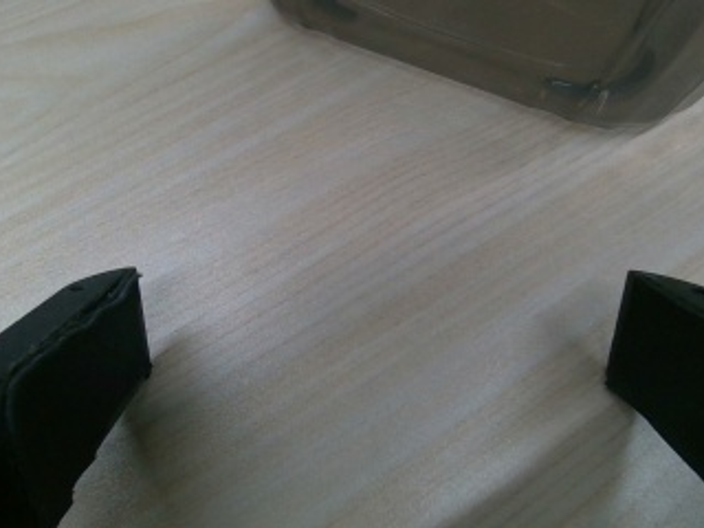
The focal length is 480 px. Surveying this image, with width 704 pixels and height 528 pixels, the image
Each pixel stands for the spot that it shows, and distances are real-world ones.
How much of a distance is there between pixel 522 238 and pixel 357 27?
0.081 m

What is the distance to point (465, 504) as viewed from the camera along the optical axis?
90mm

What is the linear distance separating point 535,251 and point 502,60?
6.1cm

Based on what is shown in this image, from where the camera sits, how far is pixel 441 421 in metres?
0.097

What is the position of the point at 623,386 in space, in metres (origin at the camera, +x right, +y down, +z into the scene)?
(0.053, 0.024, 0.095)

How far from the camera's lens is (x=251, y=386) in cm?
9.8

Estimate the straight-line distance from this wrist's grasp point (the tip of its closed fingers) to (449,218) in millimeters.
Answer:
26

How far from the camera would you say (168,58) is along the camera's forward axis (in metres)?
0.137

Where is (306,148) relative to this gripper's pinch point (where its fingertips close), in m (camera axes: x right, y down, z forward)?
(-0.017, -0.038, 0.011)

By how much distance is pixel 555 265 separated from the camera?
11.2 cm

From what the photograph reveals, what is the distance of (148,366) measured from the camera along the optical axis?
9.5cm

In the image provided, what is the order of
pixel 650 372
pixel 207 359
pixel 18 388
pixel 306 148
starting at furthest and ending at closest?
1. pixel 306 148
2. pixel 207 359
3. pixel 650 372
4. pixel 18 388

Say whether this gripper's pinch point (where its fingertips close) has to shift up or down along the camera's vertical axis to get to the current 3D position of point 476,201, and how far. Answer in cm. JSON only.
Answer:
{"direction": "up", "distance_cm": 2.3}

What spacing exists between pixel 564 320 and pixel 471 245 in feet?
0.085

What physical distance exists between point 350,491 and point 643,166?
10.7cm

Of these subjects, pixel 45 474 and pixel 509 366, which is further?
pixel 509 366

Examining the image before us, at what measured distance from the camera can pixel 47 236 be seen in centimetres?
11.2

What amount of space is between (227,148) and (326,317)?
53 mm

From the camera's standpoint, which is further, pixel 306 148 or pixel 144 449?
pixel 306 148

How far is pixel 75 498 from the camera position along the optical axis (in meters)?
0.088

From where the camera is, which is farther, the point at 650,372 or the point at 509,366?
the point at 509,366

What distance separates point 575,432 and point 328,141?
0.088m

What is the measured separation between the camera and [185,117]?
0.128 meters

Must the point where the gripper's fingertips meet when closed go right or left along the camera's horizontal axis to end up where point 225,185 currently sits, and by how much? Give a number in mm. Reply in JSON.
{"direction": "left", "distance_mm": 37}

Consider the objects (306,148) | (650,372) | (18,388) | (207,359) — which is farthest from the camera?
(306,148)

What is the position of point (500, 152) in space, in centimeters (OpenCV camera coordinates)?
(3.8, -2.9, 12.5)

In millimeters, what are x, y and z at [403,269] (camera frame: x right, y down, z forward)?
(12, 1, 111)
